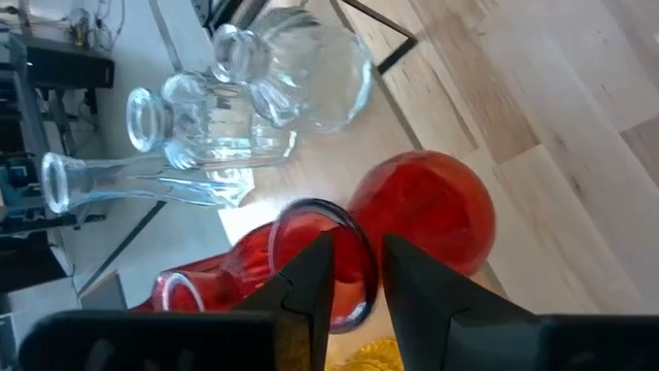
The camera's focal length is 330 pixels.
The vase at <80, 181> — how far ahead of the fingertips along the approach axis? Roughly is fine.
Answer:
9 cm or so.
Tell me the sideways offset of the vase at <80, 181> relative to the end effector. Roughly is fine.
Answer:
Around 16 cm to the left.
